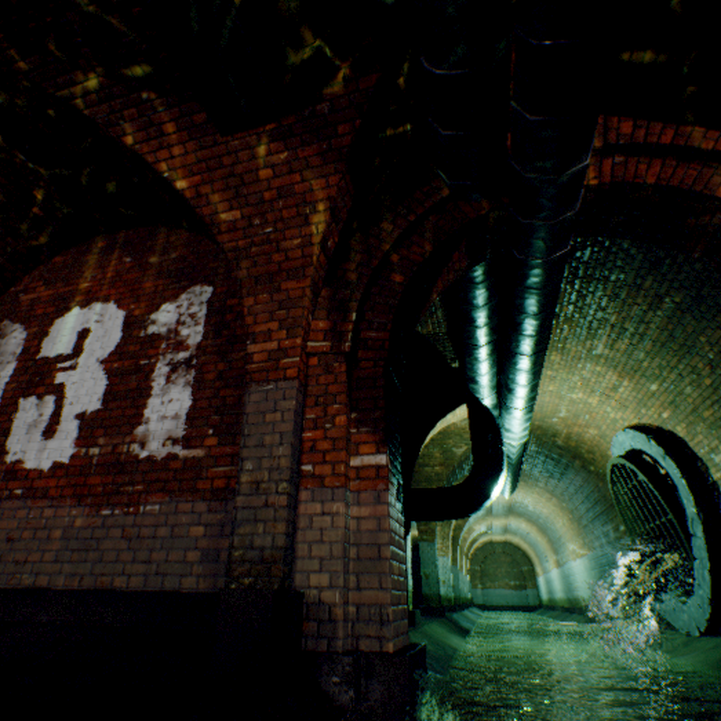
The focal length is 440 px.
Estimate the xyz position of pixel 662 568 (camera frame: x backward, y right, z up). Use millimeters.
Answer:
(-8264, 5517, -3823)

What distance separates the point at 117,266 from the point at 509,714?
5.85 metres

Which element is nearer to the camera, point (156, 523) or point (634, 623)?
point (156, 523)

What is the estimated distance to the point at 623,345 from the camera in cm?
694

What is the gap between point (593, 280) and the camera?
610 cm

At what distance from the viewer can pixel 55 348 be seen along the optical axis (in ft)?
15.8

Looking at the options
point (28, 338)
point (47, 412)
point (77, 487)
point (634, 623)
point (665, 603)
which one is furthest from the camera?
point (634, 623)

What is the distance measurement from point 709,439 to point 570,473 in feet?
23.0

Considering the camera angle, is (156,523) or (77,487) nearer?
(156,523)

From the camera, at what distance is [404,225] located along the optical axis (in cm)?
417

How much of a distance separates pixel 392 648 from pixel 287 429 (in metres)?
1.63

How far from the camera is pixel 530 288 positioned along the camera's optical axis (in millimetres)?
4904

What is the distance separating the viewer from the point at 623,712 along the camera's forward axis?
408 cm

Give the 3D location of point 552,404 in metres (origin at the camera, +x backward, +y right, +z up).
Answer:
(-9.88, 4.19, -0.98)

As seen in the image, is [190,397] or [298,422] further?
[190,397]

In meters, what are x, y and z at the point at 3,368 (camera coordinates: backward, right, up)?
(-4.90, -4.12, -0.10)

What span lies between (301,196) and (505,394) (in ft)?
17.2

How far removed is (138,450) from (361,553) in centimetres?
225

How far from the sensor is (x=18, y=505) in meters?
3.94

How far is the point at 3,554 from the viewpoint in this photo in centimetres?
374

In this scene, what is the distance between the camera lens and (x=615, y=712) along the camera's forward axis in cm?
407

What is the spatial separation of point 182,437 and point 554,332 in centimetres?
608

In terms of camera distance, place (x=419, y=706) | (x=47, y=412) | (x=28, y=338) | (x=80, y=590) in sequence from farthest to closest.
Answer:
(x=28, y=338) > (x=47, y=412) > (x=80, y=590) > (x=419, y=706)
